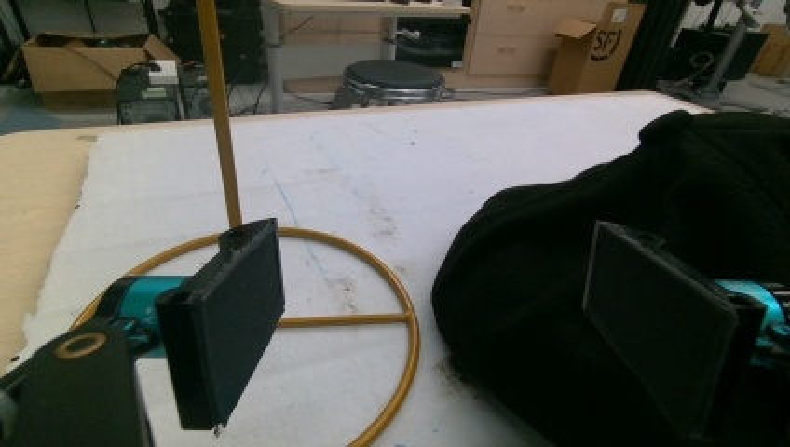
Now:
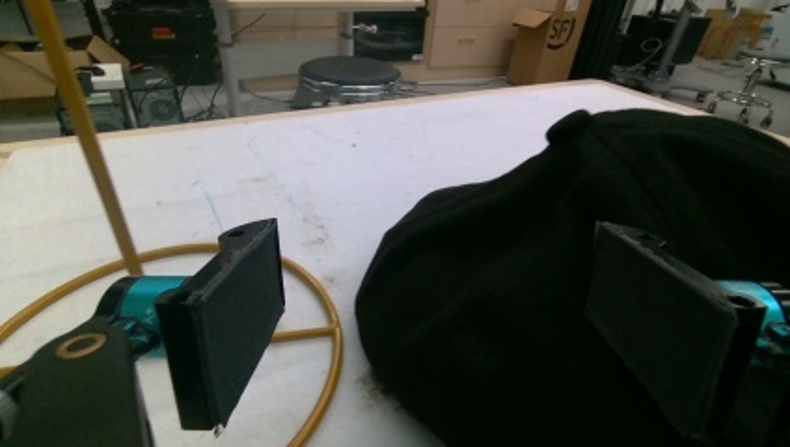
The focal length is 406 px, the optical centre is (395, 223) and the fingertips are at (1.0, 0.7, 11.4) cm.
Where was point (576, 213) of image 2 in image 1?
[682, 210]
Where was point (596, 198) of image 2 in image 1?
[706, 195]
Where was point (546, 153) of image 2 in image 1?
[638, 152]
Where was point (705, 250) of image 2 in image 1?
out of view
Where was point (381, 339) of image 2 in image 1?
[465, 327]
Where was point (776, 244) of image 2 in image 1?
out of view
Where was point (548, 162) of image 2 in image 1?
[643, 161]
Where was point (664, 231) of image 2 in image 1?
[784, 230]
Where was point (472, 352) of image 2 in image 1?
[573, 341]
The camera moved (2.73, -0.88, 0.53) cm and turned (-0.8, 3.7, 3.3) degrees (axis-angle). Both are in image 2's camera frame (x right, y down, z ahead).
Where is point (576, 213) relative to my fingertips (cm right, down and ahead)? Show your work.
In image 1: (682, 210)
Lens distortion: small
With the camera's turn undone = (682, 210) rotated by (0.8, -3.7, -3.3) degrees = (643, 190)
Parallax in x = 643 - 576 = 67 px
Pixels from centre = 643 - 395 = 248 px
Depth = (focal length * move right - pixels from centre * move ahead) / parallax = (406 * 2.73 - 248 * 0.53) / 67 = (1108.38 - 131.44) / 67 = 976.94 / 67 = 14.6 cm
Right of the camera = (x - centre x) * depth / focal length = (576 - 395) * 14.6 / 406 = 6.5 cm
Down from the camera = (y - centre y) * depth / focal length = (213 - 223) * 14.6 / 406 = -0.4 cm
From the fingertips = (right, down, depth) - fingertips = (6.5, -0.4, 14.6) - (1.0, 0.7, 11.4) = (5.5, -1.1, 3.2) cm
Between the fingers? no
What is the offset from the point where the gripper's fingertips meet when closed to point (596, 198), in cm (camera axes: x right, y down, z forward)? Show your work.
In image 1: (706, 195)
Lens distortion: small
With the camera's turn undone = (706, 195) rotated by (0.8, -3.7, -3.3) degrees = (665, 174)
Parallax in x = 665 - 596 = 69 px
Pixels from centre = 665 - 395 = 270 px
Depth = (focal length * move right - pixels from centre * move ahead) / parallax = (406 * 2.73 - 270 * 0.53) / 69 = (1108.38 - 143.1) / 69 = 965.28 / 69 = 14.0 cm
Right of the camera = (x - centre x) * depth / focal length = (596 - 395) * 14.0 / 406 = 6.9 cm
Down from the camera = (y - centre y) * depth / focal length = (198 - 223) * 14.0 / 406 = -0.9 cm
From the fingertips = (right, down, depth) - fingertips = (6.9, -0.9, 14.0) - (1.0, 0.7, 11.4) = (5.9, -1.6, 2.6) cm
Between the fingers? no
